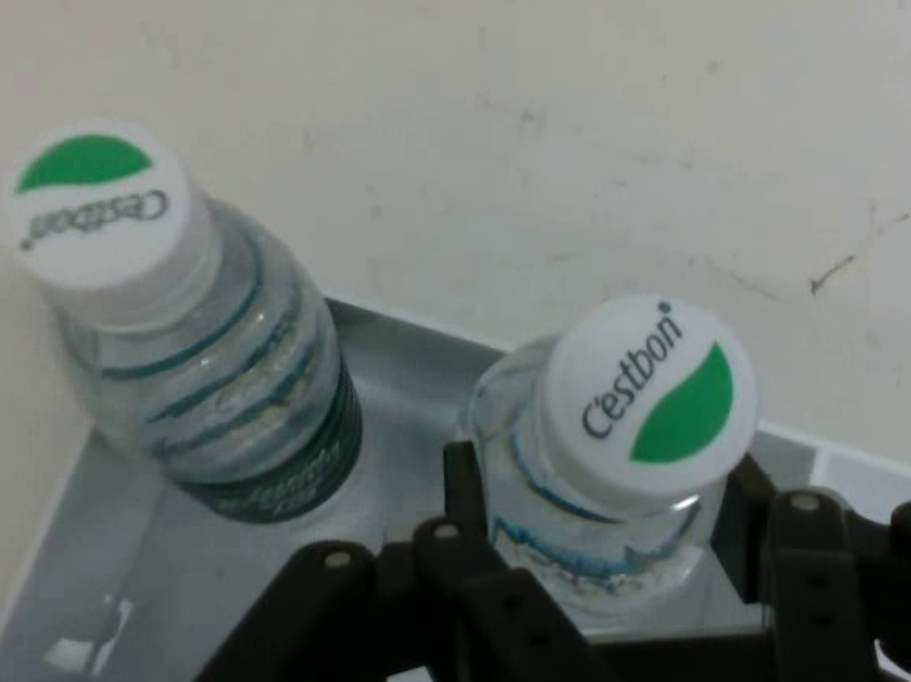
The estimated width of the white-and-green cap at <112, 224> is 29 mm.
